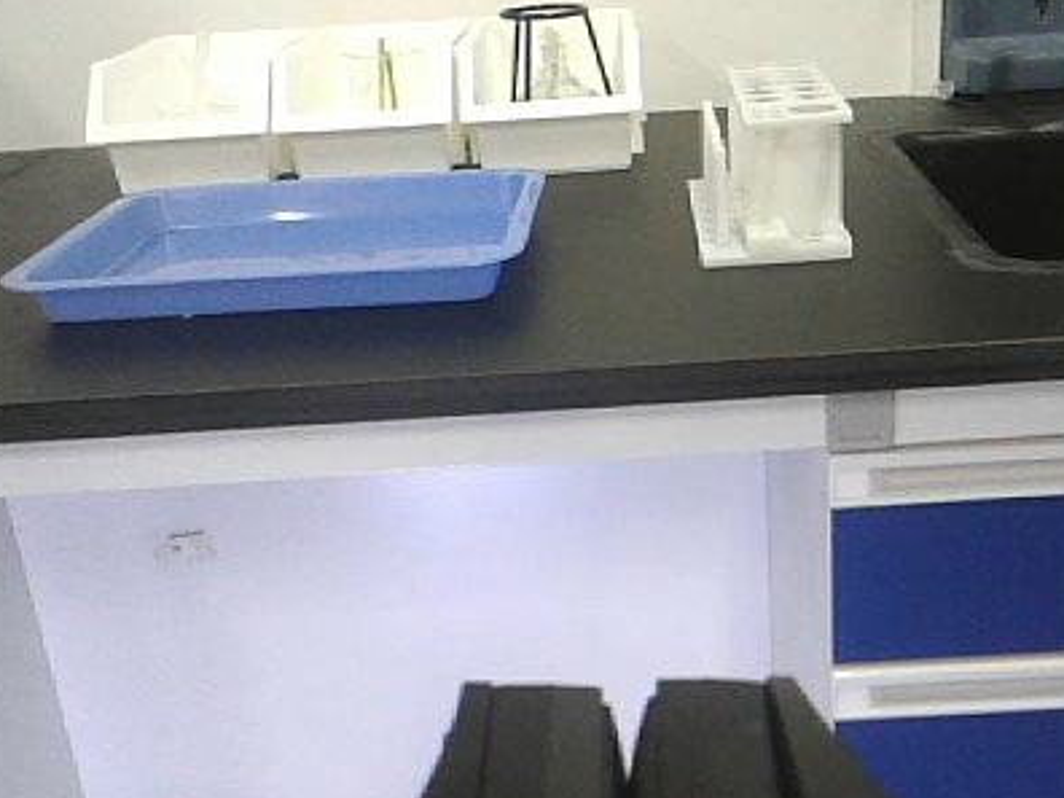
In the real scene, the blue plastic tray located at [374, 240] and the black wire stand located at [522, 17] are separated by 0.271 meters, point to point.
